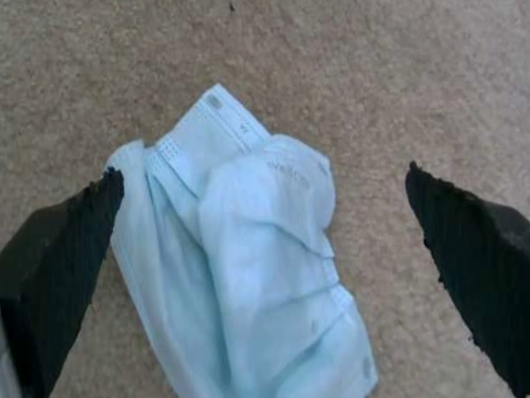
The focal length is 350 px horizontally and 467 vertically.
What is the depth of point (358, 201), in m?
0.182
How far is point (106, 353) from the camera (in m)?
0.136
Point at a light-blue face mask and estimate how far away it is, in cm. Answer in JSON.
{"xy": [222, 250], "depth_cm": 13.3}
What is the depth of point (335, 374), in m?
0.137
